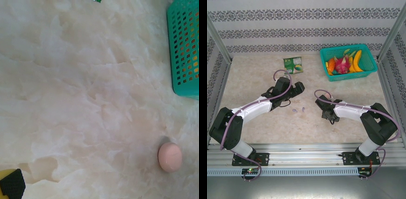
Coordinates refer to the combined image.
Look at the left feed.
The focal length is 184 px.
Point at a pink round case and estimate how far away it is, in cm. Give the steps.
Pixel: (170, 157)
Opposite edges: (170, 142), (170, 172)
Apparent size = 172 − 142 = 30 px
Physical size ≈ 4.8 cm
Distance = focal length × physical size ÷ apparent size = 184 × 4.8 ÷ 30 = 29.4 cm
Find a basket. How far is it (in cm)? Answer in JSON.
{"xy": [189, 56], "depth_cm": 32.2}
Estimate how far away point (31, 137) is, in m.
0.190
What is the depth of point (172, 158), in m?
0.297
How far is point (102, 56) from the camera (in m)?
0.263
